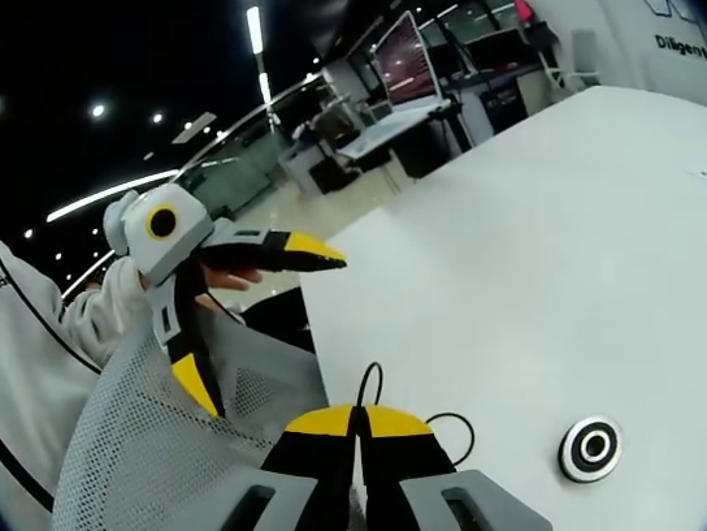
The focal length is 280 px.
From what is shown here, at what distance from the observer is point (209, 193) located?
15.319 feet

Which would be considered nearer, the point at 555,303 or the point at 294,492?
the point at 294,492

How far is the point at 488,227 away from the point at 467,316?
5.48 inches

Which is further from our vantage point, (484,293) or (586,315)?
(484,293)

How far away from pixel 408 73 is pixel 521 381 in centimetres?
70.6

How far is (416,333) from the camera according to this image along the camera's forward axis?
0.248 meters

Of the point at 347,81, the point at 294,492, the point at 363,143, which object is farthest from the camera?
the point at 347,81

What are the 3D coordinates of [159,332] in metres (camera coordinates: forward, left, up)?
(0.165, 0.147, -0.050)

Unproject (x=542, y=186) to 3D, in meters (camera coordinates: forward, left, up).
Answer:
(0.307, -0.264, 0.112)

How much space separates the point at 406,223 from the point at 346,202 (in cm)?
278.6

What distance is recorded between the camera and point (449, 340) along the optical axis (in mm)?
223

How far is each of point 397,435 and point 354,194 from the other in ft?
10.668

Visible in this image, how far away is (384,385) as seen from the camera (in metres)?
0.222

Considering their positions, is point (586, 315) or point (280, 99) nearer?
point (586, 315)

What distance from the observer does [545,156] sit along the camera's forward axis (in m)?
0.359

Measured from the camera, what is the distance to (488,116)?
1.662 metres

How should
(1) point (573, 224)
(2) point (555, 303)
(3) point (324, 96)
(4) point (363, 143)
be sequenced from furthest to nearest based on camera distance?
(3) point (324, 96) → (4) point (363, 143) → (1) point (573, 224) → (2) point (555, 303)

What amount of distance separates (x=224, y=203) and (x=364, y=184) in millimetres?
3053

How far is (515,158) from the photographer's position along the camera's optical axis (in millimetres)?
404

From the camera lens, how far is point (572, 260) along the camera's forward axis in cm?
20.1

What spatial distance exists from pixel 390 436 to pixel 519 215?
0.314 metres

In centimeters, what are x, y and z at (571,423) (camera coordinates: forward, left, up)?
(11.2, -13.9, -10.1)

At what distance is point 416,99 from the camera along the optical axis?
60.4 cm
